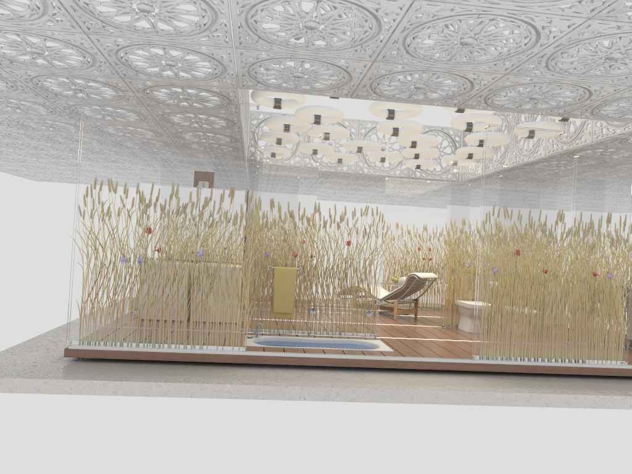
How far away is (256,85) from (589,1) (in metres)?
3.26

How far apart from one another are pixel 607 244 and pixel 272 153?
4.11 meters

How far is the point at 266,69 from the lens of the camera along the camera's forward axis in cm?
589

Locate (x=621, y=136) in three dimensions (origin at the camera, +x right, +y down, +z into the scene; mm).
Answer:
(3473, -1139, 6216)

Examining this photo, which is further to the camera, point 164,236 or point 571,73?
point 164,236

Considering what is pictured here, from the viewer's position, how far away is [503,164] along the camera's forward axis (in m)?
6.06

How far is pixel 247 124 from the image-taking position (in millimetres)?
5751

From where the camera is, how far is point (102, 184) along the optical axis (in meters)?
5.58

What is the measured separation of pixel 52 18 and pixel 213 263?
2640 mm

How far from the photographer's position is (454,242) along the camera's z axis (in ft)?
28.1

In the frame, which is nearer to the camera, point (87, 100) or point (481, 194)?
point (87, 100)

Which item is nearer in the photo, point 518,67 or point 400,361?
point 518,67

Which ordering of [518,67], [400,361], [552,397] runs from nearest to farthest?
[518,67]
[552,397]
[400,361]

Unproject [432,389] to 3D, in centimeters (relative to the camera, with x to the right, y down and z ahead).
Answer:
(113, 147, 528)

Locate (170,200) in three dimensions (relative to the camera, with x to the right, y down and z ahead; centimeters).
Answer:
(-150, -37, 566)

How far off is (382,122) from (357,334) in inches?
128

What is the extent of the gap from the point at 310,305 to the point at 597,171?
3743 mm

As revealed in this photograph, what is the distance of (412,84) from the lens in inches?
211

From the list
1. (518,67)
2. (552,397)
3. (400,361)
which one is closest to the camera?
(518,67)

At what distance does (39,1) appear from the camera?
3.93 m

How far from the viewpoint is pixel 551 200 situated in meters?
6.12

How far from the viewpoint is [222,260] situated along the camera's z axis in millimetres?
5709

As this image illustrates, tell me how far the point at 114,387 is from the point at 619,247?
5540 millimetres
